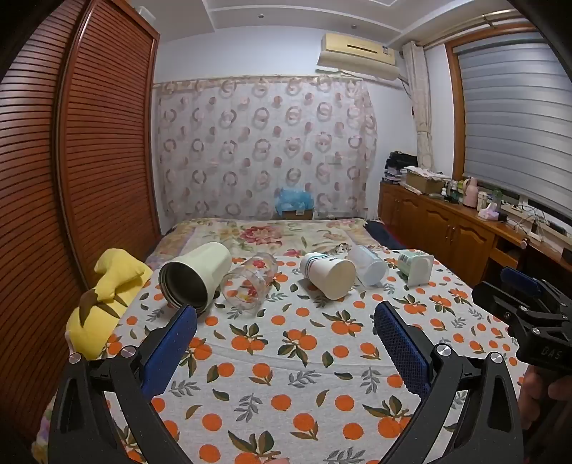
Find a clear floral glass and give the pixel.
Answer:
(250, 286)

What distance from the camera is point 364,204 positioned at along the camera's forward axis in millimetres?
2314

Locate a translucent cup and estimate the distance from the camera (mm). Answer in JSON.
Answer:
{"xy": [368, 266], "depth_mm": 374}

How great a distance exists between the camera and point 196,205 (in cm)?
217.2

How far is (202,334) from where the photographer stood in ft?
0.903

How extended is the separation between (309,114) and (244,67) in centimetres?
86.6

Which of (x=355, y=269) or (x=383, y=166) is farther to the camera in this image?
(x=383, y=166)

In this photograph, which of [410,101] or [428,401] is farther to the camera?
[410,101]

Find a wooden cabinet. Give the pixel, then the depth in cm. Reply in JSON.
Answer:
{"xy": [447, 221], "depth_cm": 130.8}

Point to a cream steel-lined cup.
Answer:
(195, 275)

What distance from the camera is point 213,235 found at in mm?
1307

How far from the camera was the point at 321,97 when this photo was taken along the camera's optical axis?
1875 millimetres

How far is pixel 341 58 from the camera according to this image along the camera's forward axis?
5.071 ft

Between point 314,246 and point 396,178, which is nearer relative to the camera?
point 314,246

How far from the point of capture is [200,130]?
1.882 metres

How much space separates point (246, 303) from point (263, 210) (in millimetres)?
1999

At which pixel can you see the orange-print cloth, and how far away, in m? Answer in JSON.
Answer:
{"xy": [286, 357], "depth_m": 0.248}

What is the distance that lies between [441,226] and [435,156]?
95.5cm

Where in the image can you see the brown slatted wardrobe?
[89,161]

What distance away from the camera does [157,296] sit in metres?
0.345

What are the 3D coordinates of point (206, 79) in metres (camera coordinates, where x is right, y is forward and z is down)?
(-0.808, 1.668, -1.668)

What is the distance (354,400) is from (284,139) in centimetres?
221.3

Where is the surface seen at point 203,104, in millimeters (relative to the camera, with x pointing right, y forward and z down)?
(-818, 1779, -1386)
